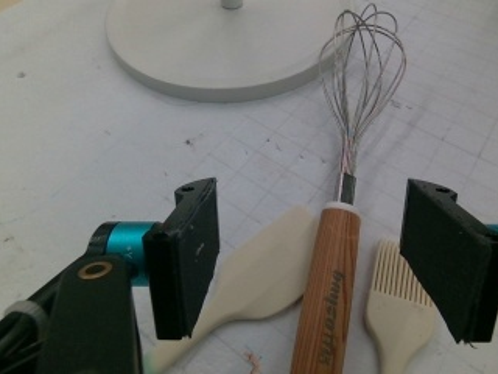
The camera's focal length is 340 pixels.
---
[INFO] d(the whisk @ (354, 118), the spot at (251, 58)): 3.5 inches.
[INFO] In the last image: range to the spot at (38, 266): 7.5 inches.
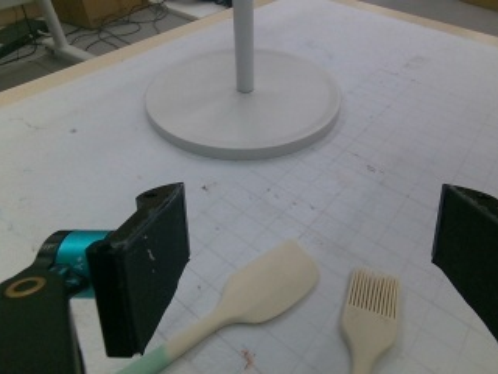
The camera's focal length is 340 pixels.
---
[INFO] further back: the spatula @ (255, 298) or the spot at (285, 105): The spot at (285, 105).
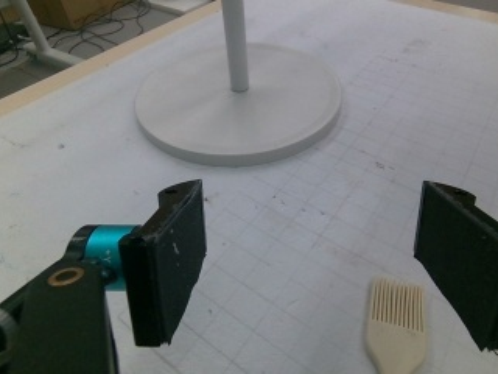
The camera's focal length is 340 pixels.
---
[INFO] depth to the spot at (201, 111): 12.9 inches.
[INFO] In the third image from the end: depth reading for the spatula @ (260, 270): 6.9 inches.
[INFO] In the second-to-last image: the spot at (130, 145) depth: 12.6 inches.
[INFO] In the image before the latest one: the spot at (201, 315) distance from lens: 8.1 inches.
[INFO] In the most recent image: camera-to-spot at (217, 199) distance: 10.3 inches.
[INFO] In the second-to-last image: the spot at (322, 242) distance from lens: 9.4 inches.
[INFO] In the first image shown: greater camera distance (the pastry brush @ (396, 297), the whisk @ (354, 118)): The whisk.
